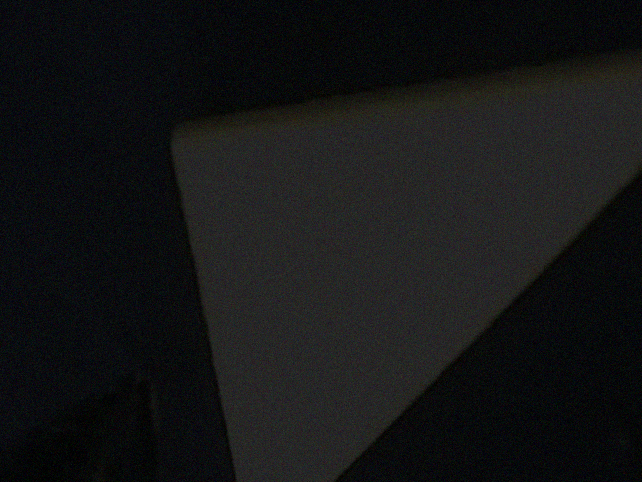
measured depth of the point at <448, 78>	5 inches
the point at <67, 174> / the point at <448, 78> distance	2 inches
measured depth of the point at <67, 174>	5 inches
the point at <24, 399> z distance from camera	6 inches
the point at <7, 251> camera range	6 inches
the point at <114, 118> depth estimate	5 inches
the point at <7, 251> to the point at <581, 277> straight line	3 inches
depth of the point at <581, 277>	6 inches
